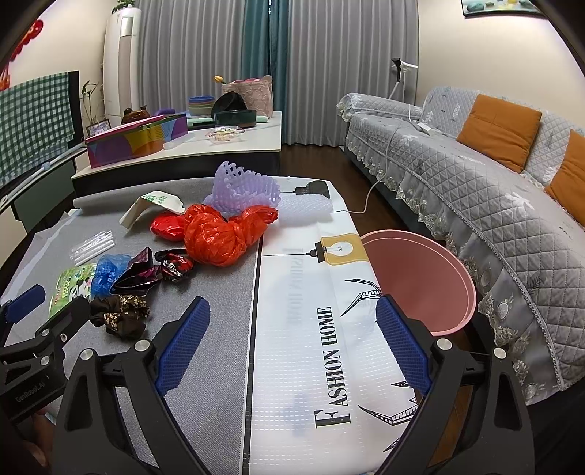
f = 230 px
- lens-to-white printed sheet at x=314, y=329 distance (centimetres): 21
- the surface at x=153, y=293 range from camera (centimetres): 24
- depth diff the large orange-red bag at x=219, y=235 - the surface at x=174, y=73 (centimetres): -130
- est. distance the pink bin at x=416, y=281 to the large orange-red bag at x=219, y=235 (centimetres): 42
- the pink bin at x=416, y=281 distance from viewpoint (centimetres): 45
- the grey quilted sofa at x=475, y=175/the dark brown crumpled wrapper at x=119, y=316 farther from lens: grey quilted sofa
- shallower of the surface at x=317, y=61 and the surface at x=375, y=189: surface at x=375, y=189
